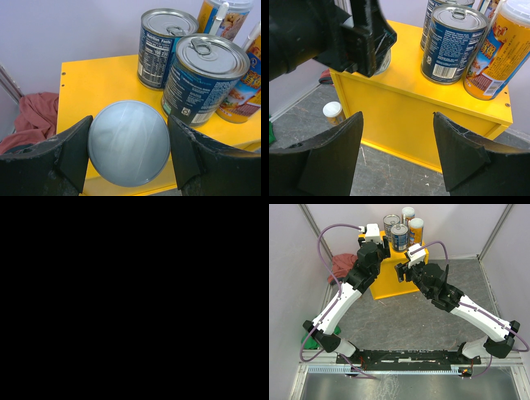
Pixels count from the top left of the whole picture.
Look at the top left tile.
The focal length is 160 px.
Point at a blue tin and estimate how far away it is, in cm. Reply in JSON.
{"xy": [165, 49], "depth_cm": 22.4}
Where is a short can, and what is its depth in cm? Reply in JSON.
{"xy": [128, 143], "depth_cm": 12.1}
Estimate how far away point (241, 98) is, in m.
0.220
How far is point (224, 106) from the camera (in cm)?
24.6
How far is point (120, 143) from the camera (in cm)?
12.0
